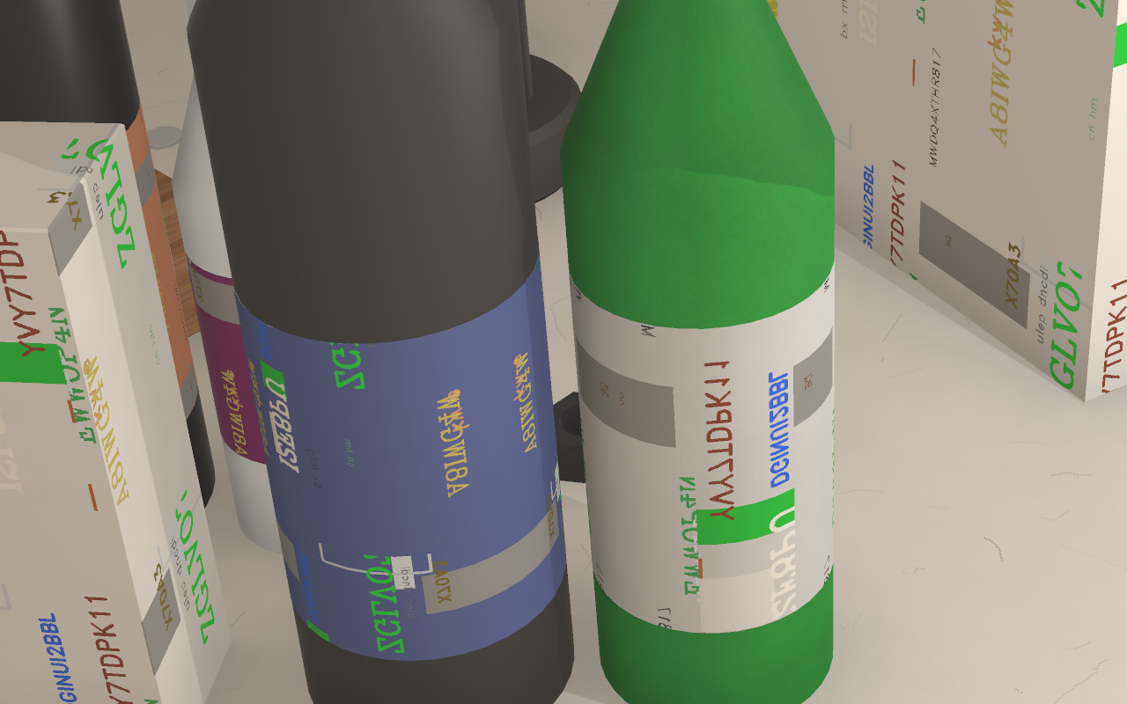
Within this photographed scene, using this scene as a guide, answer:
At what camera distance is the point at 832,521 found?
65.3 centimetres

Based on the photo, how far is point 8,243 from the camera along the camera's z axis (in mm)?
560

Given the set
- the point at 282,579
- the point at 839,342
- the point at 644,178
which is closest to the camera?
the point at 644,178

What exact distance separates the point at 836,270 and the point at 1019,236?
0.103 m

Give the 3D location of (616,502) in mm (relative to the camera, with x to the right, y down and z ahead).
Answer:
(16, 44, 629)

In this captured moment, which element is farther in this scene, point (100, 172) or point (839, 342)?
point (839, 342)

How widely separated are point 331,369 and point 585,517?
7.65 inches

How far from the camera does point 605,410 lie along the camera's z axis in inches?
24.11

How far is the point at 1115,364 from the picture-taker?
0.788 metres

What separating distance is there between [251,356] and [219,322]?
0.316 ft

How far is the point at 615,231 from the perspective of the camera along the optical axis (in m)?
0.572

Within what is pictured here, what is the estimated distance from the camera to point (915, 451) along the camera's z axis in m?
0.774

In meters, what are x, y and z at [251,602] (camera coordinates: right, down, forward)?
(-0.107, 0.086, 0.729)

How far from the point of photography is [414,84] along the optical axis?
53.6 cm

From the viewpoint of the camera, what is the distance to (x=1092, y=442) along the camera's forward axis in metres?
0.771

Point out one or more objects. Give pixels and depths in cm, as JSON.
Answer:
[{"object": "coin", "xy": [164, 136], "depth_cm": 101.1}]

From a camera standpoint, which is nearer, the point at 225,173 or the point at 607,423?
the point at 225,173

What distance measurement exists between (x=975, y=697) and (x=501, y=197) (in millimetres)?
229
